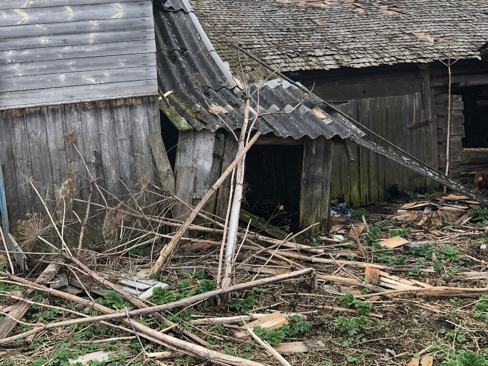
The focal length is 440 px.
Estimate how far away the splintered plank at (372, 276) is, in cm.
546.5
